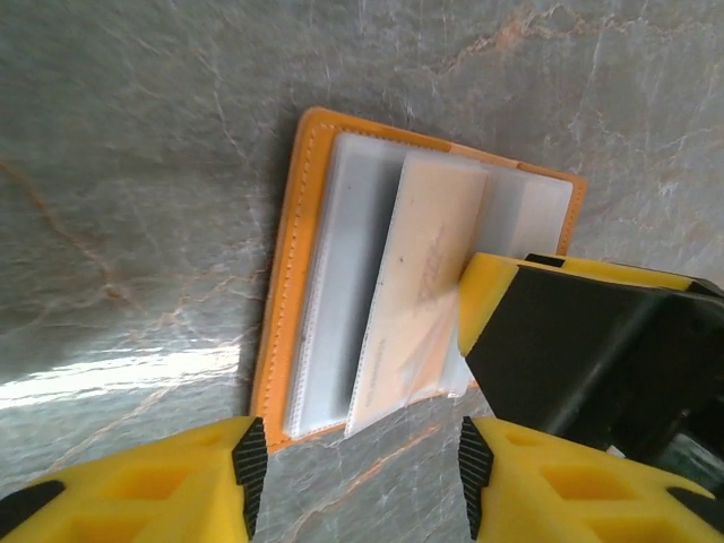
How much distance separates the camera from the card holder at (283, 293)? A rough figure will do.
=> 0.12 meters or so.
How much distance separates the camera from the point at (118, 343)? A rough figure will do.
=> 0.11 meters or so.
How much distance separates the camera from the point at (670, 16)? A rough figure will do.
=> 0.22 meters or so.
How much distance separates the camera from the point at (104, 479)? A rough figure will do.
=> 0.07 meters or so.
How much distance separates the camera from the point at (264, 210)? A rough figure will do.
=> 0.12 meters or so.
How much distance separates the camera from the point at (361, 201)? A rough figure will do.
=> 0.13 meters or so.
